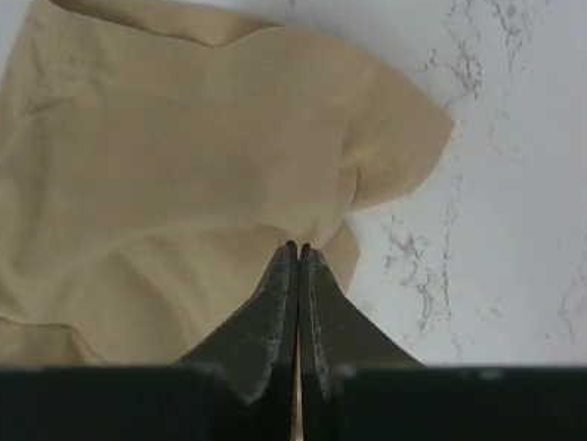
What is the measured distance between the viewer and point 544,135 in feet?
0.83

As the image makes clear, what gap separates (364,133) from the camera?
232 mm

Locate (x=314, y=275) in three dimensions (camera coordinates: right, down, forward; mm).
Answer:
(4, 11, 122)

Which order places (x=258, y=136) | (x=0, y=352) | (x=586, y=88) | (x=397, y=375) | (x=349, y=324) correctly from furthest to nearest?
(x=586, y=88) → (x=258, y=136) → (x=0, y=352) → (x=349, y=324) → (x=397, y=375)

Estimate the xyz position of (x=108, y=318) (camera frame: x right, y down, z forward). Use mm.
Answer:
(-65, 34, 208)

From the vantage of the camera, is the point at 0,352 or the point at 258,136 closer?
the point at 0,352

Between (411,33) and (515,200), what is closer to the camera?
(411,33)

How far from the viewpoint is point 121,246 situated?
206mm

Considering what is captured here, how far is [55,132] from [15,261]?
4.6cm

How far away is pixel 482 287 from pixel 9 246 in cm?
19.5

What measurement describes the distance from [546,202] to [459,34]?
88mm

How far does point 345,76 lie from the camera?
225 millimetres

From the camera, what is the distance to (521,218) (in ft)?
0.86

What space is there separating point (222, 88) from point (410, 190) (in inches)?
3.48

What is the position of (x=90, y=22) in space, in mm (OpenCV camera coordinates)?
(-70, -69, 197)

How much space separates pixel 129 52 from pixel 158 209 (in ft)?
0.19

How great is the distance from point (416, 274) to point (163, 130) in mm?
123

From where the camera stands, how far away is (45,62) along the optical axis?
0.649ft

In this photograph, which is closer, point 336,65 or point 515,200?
point 336,65

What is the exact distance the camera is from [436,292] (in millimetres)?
259

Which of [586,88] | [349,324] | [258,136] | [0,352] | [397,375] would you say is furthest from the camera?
[586,88]

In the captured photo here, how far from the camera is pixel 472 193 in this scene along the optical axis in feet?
0.83

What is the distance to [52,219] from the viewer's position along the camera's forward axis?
0.20m
